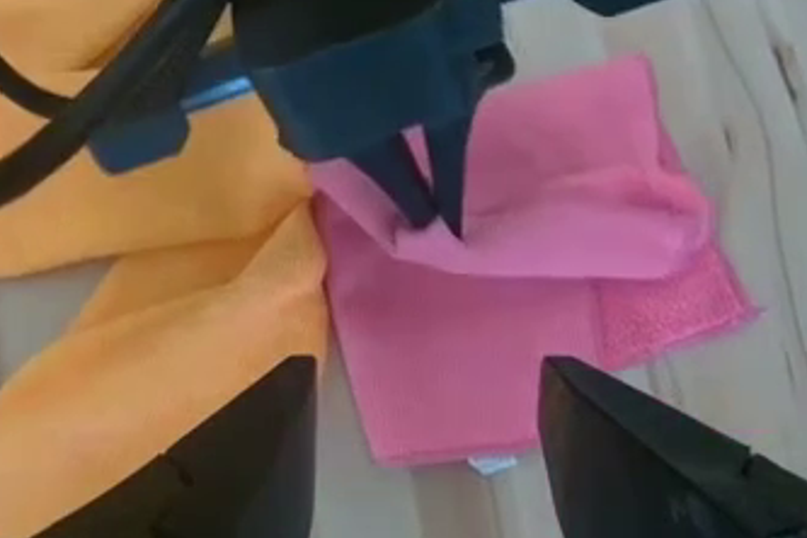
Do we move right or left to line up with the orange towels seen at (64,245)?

Left, I think.

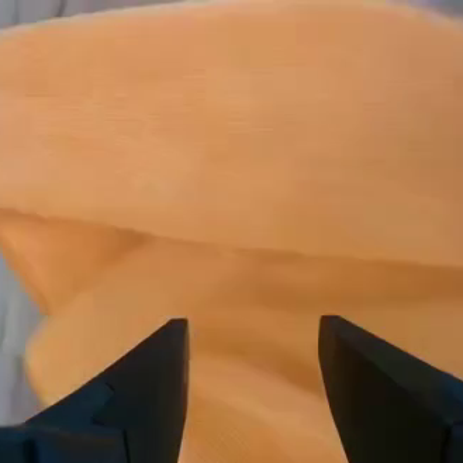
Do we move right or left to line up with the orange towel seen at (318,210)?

Right, I think.

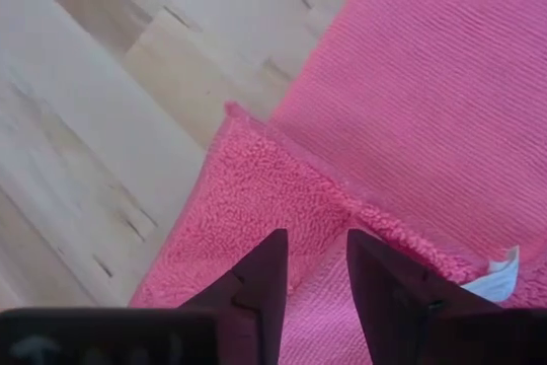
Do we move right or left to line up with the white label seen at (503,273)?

Right, I think.

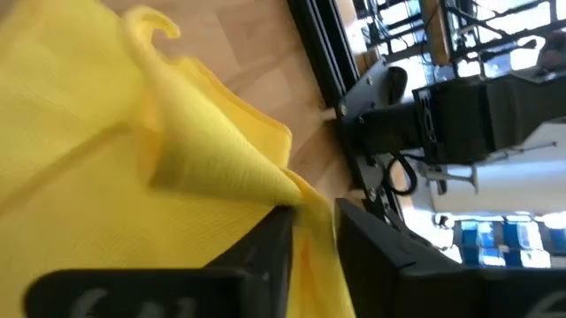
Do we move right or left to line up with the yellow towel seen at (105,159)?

Left, I think.

